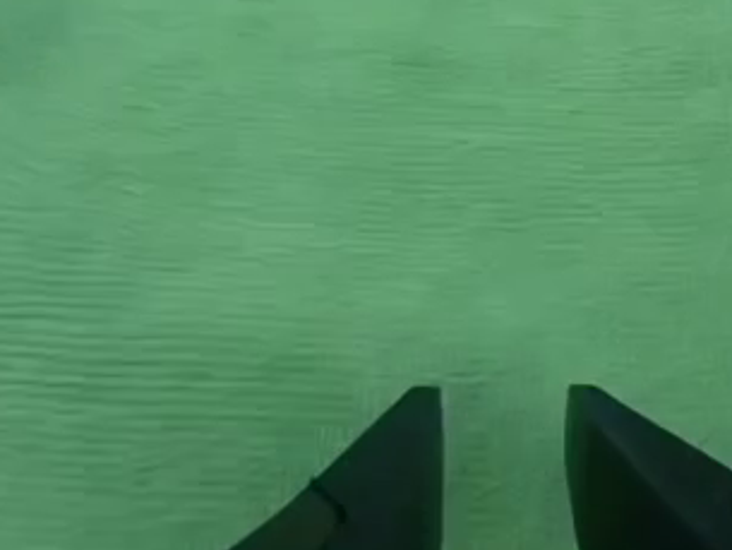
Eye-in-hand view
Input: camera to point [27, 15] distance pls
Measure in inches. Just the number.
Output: 6.5
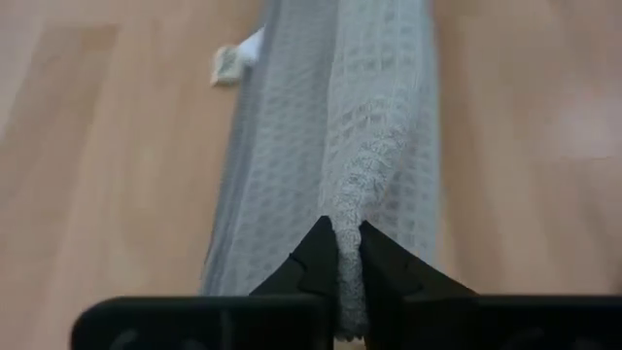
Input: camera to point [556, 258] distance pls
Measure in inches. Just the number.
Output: 5.8
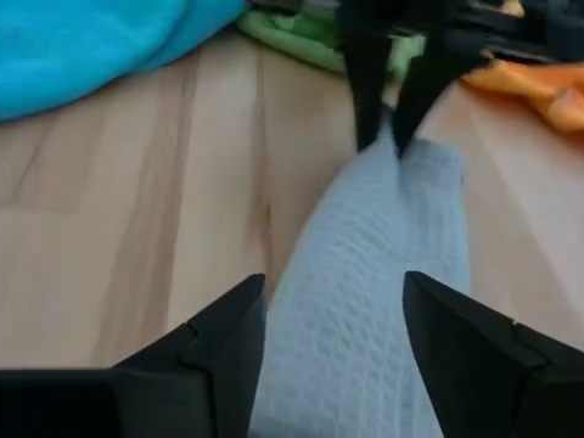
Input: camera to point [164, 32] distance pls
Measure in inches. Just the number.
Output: 10.1
